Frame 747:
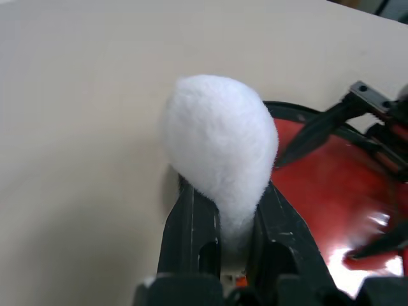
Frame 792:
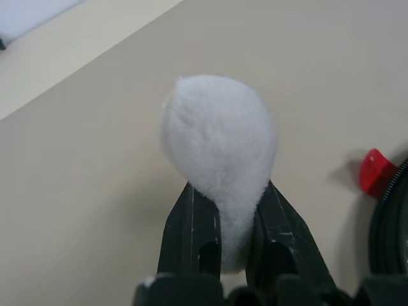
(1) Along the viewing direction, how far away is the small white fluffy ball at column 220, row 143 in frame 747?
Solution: 0.064 m
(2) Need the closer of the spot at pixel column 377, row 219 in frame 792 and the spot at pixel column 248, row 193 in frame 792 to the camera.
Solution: The spot at pixel column 248, row 193 in frame 792
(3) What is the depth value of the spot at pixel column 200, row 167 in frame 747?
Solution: 0.067 m
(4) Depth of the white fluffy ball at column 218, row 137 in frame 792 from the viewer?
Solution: 0.066 m
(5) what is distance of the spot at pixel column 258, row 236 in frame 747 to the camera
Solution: 0.063 m
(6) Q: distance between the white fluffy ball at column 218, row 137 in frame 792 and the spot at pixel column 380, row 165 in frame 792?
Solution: 0.130 m
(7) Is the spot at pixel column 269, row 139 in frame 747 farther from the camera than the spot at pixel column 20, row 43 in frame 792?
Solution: No
